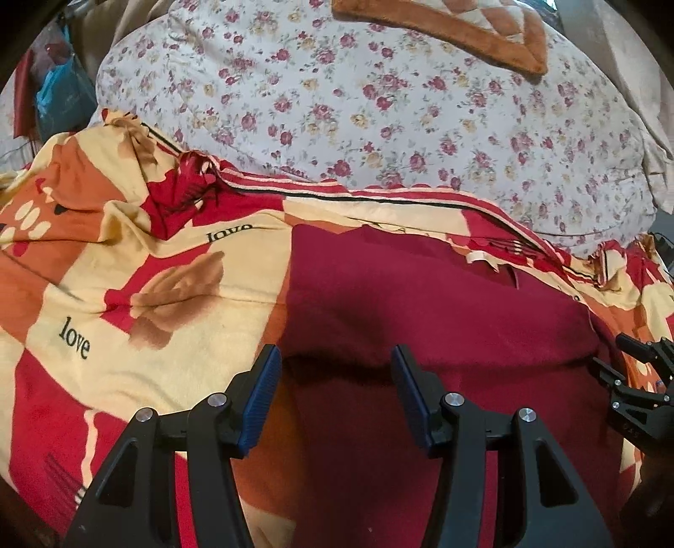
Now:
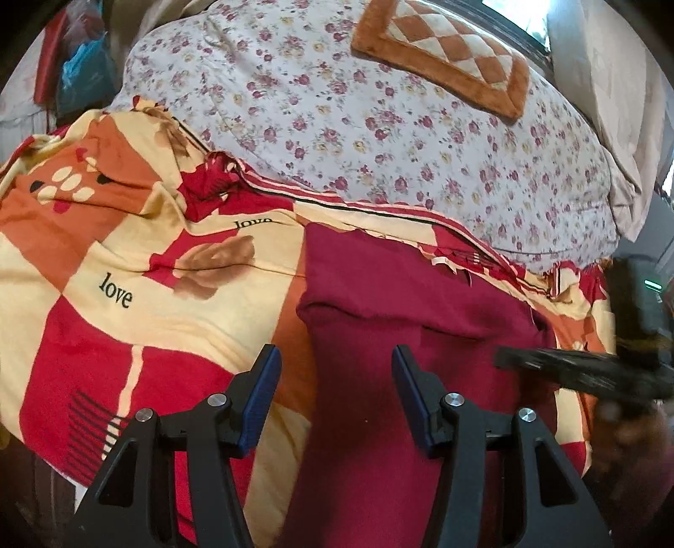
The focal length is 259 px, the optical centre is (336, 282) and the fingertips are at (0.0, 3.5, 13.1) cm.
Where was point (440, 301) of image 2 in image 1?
[475, 308]
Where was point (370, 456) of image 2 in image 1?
out of view
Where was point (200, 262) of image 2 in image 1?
[158, 296]
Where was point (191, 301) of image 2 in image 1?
[145, 350]
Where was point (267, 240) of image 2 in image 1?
[242, 256]
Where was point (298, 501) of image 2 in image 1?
out of view
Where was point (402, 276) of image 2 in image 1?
[425, 282]
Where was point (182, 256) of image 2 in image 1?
[142, 289]
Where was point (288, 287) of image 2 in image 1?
[265, 323]
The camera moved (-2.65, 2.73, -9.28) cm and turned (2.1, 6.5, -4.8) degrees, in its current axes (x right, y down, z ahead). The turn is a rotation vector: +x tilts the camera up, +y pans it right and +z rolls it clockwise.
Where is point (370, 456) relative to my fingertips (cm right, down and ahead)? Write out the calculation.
In image 1: out of view, so can't triangulate
Depth by eye ≈ 15.9 cm
Right of the camera ≈ 2.5 cm
Down from the camera ≈ 12.9 cm
Offset = (right, down, depth) - fingertips = (2.5, 12.9, 15.9) - (0.0, 3.5, 13.1) = (2.5, 9.4, 2.8) cm
Between the fingers? no
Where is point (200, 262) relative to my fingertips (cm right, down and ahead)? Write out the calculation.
In image 1: (158, 296)
Lens distortion: too large to triangulate
Depth by eye ≈ 26.9 cm
Right of the camera ≈ -15.7 cm
Down from the camera ≈ -2.3 cm
Offset = (right, down, depth) - fingertips = (-15.7, -2.3, 26.9) - (0.0, 3.5, 13.1) = (-15.7, -5.8, 13.8) cm
Between the fingers? no
